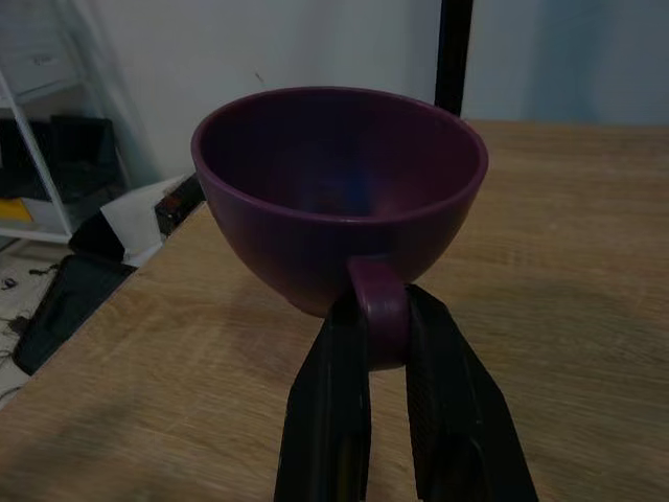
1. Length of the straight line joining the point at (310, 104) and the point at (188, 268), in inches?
5.7in
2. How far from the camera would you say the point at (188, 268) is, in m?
0.266m
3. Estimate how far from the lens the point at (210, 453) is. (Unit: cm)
16.4cm
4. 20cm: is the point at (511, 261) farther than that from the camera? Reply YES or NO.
YES
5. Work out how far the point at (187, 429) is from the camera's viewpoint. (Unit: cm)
17.3cm
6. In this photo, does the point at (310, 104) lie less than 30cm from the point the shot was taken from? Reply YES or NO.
YES
